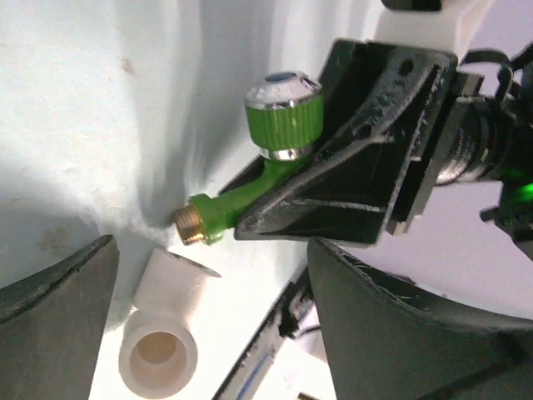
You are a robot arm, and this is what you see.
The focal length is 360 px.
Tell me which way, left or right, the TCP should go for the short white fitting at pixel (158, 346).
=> left
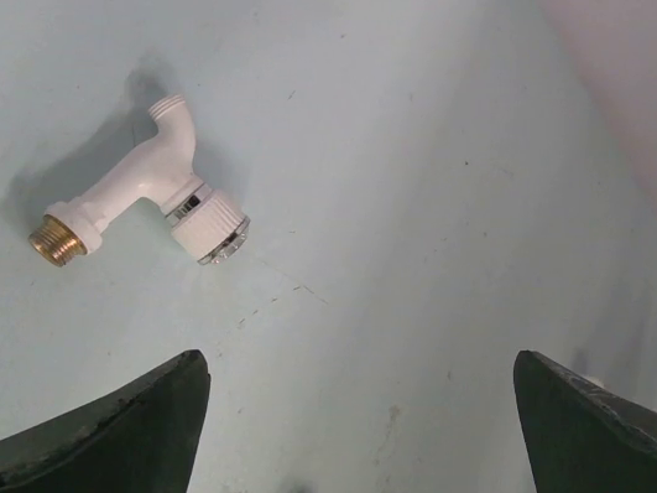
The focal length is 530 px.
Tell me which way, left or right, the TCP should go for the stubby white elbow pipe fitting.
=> left
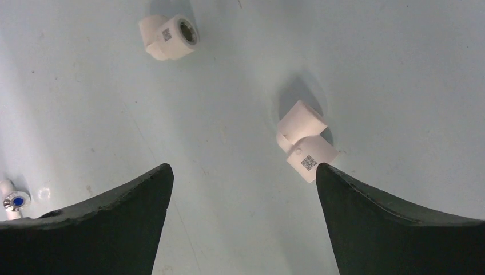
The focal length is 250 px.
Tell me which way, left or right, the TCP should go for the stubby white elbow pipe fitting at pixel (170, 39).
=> left
